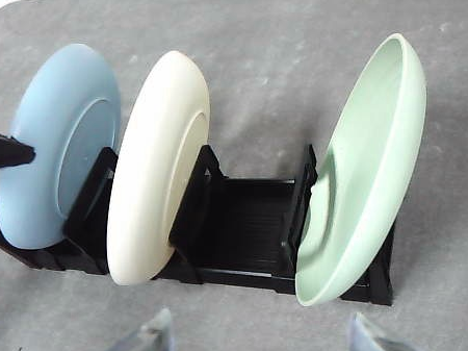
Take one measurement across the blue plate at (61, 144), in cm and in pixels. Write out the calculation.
Real span ≈ 18.4 cm
Opposite edges: (5, 238), (102, 58)
Span in pixels = √((102 − 5)² + (238 − 58)²) = 204 px
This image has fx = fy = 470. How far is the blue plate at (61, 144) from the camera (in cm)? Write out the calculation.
Depth = focal length × real span ÷ span in pixels = 470 × 18.4 ÷ 204 = 42.4 cm
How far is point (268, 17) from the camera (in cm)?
63.5
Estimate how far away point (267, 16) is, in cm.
63.7
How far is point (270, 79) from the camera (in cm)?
57.0
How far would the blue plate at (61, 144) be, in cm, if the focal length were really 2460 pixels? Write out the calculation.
Depth = focal length × real span ÷ span in pixels = 2460 × 18.4 ÷ 204 = 221.9 cm
